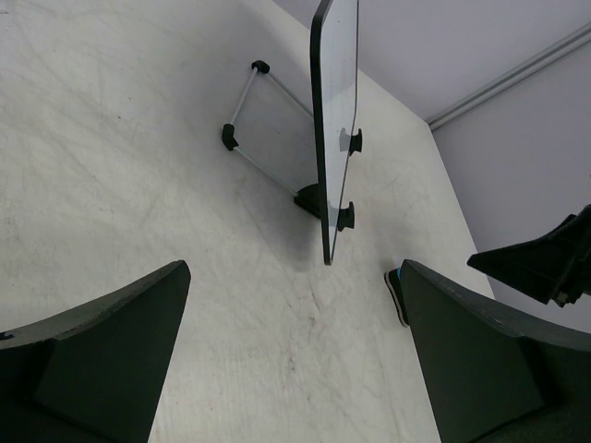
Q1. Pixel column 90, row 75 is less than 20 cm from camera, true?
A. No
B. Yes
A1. A.

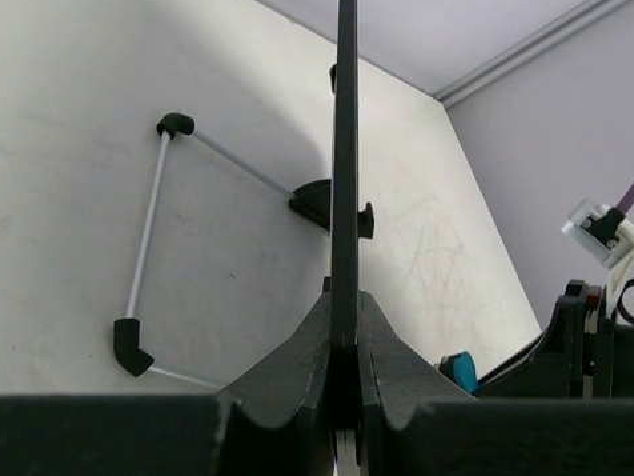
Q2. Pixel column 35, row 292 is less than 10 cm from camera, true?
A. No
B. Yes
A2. A.

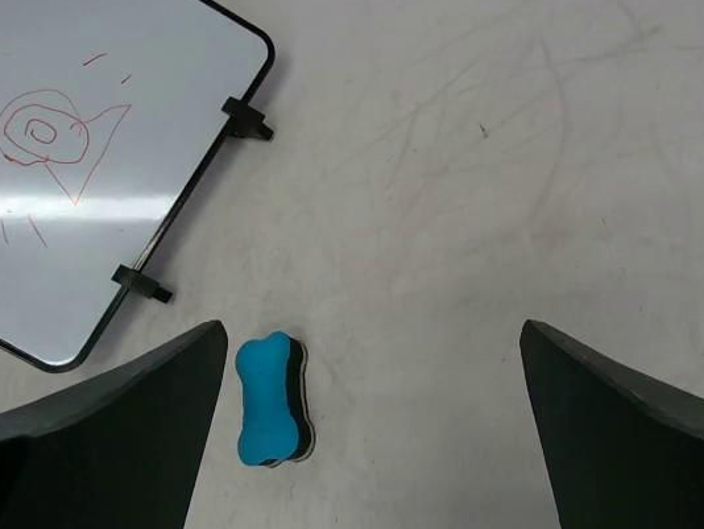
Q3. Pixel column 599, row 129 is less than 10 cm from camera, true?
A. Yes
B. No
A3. B.

